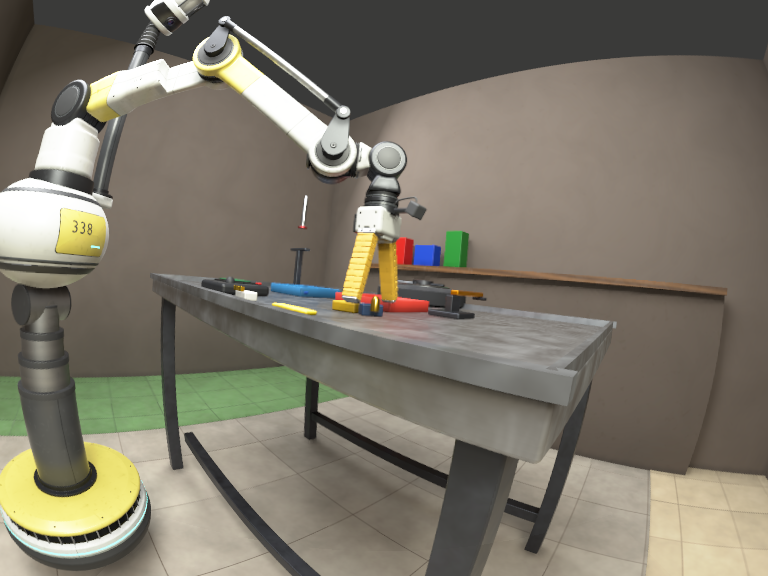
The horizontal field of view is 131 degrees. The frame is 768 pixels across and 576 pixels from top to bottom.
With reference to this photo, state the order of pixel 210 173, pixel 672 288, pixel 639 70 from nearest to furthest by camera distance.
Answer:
1. pixel 672 288
2. pixel 639 70
3. pixel 210 173

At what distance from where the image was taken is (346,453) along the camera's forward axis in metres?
1.493

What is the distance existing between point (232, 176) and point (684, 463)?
11.625 ft

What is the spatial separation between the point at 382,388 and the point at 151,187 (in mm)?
2447

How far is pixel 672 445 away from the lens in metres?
1.132

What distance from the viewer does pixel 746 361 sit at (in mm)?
970

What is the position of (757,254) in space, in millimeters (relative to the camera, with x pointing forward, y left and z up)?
(951, -1948, 175)

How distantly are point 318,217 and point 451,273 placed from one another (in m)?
1.519

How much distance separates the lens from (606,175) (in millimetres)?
1570

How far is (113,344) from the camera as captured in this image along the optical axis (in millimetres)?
1778

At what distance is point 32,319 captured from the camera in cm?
42.8

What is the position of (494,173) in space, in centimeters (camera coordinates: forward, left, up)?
(206.6, -73.7, 76.4)

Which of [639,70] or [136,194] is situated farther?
[136,194]

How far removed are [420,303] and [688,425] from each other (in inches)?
63.86

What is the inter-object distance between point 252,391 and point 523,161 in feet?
7.833

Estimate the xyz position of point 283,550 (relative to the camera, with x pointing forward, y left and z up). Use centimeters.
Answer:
(62.8, 24.9, -65.2)

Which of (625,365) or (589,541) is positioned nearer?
(589,541)

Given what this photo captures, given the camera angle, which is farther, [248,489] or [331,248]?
[331,248]

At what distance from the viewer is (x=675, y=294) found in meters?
1.221

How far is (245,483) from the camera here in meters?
1.098

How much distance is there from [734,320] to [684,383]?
0.453 meters

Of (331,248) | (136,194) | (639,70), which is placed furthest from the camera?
(331,248)

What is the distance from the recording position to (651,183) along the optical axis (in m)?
1.387
